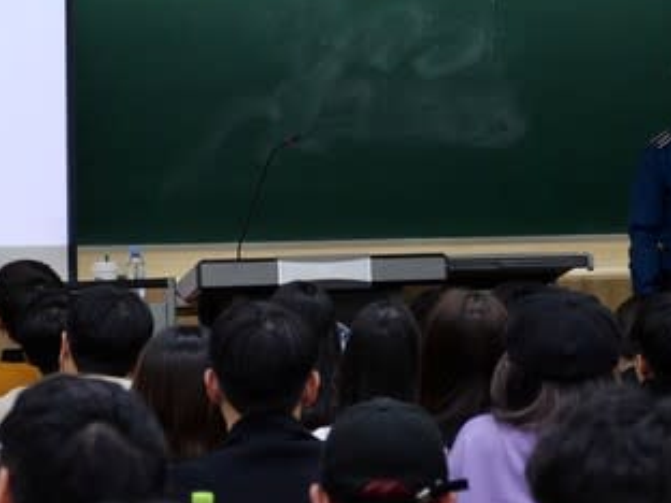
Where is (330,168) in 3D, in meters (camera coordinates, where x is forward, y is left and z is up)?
(9.20, 0.02, 0.31)

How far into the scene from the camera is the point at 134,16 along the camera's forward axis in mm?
9012

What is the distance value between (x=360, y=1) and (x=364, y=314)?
3.72 metres

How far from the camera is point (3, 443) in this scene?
2759mm

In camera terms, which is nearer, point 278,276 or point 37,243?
point 278,276

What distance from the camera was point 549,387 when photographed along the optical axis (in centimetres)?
445

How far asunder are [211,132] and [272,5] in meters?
0.51

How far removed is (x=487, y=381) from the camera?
17.6ft

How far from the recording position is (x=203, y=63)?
29.7 ft

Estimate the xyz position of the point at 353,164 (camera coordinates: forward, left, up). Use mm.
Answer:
(9218, -67, 325)

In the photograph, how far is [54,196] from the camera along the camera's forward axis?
8.54 metres

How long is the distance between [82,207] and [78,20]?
689 mm

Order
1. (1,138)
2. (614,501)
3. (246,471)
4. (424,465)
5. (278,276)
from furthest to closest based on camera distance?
(1,138)
(278,276)
(246,471)
(424,465)
(614,501)

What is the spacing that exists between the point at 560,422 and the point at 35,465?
576 millimetres

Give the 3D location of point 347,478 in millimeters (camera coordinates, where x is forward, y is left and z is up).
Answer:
(3298, -16, -305)

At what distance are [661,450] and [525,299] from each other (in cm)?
225

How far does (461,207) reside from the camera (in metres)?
9.34

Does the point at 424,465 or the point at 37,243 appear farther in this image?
the point at 37,243

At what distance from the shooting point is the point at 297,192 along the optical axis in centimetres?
919

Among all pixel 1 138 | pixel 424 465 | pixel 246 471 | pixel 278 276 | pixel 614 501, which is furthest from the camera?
pixel 1 138

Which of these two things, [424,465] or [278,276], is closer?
[424,465]

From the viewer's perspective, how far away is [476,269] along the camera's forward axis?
740 centimetres

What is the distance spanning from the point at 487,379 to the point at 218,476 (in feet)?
4.18
